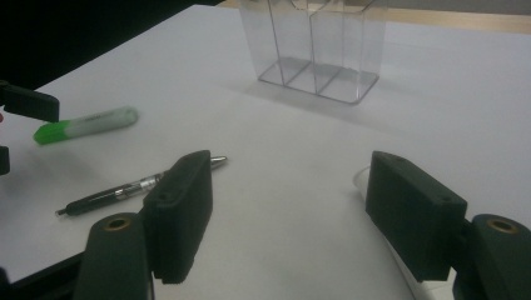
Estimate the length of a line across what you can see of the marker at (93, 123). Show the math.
Actual span ≈ 12.2 cm
Edges: (33, 137), (136, 114)
Span in pixels = √((136 - 33)² + (137 - 114)²) = 106 px
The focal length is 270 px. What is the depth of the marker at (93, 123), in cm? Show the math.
Distance = focal length · actual span / span in pixels = 270 · 12.2 / 106 = 31.1 cm
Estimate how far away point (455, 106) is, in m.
0.236
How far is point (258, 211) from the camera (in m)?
0.200
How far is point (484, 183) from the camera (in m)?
0.182
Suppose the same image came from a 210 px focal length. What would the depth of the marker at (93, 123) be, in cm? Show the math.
Distance = focal length · actual span / span in pixels = 210 · 12.2 / 106 = 24.2 cm
